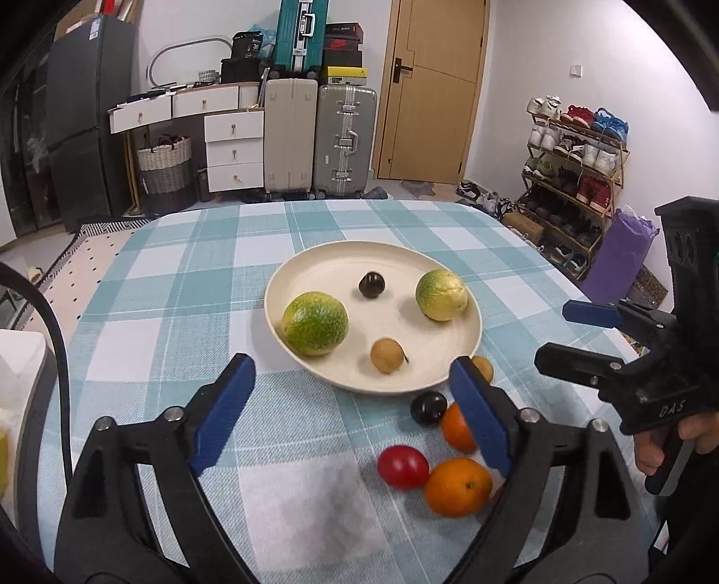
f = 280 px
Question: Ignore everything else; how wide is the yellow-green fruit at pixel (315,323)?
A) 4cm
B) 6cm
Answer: B

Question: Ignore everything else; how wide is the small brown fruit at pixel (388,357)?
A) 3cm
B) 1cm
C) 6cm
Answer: A

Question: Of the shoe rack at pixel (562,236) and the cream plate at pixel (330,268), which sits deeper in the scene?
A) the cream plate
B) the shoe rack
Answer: B

